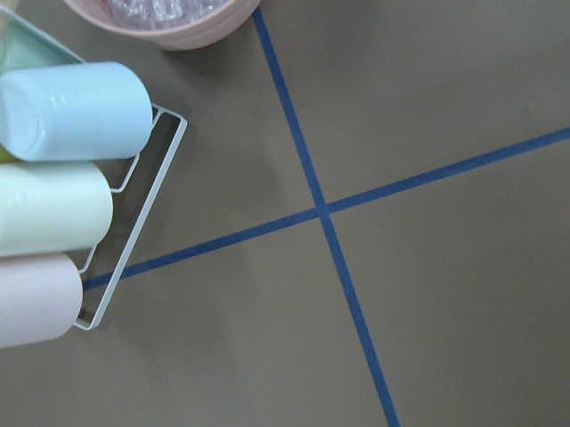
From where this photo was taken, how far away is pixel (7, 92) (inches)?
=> 9.6
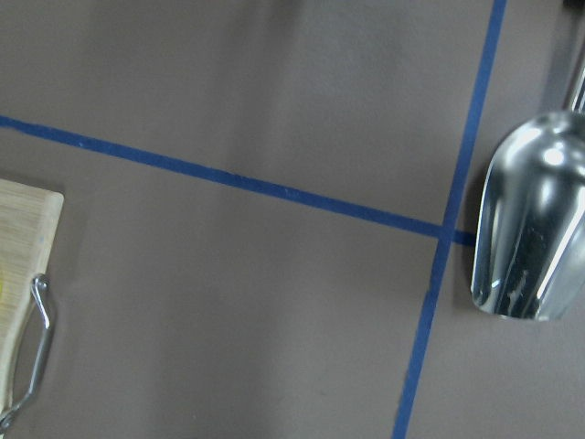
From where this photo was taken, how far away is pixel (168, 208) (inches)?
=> 12.8
